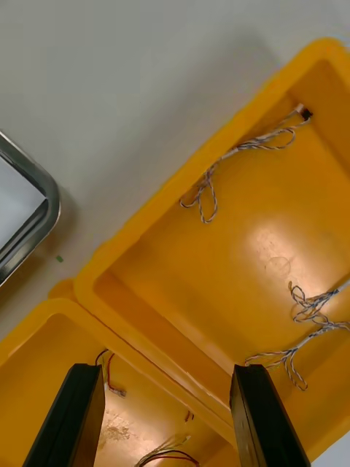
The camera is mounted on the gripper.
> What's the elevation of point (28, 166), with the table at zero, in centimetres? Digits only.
1.9
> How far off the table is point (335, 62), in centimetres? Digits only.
6.5
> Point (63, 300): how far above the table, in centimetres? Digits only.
6.6
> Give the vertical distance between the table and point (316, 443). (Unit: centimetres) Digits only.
6.3
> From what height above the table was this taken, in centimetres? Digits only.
30.4
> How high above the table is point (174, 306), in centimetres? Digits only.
0.0
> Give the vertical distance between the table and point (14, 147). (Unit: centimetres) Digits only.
1.8
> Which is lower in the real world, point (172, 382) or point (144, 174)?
point (144, 174)
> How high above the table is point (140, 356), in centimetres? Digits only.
6.6
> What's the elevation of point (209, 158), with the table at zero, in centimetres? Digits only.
6.6
